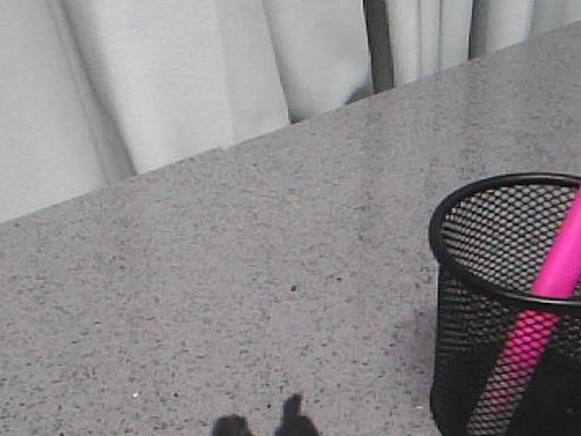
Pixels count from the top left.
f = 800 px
Comparing how far the point at [518, 78] and the point at [269, 409] are from the camera, the nearer is the point at [269, 409].
For the point at [515, 12] versus the point at [113, 244], closer to the camera is the point at [113, 244].
Measured from the camera, the point at [422, 142] is 58.1 cm away.
From the viewpoint of this photo, the point at [192, 353] is 40.4 cm away.
The picture puts the point at [334, 13] at a depth of 63.4 cm.
The distance separating the point at [518, 78] and the point at [422, 142] is roughly 13.0 cm.
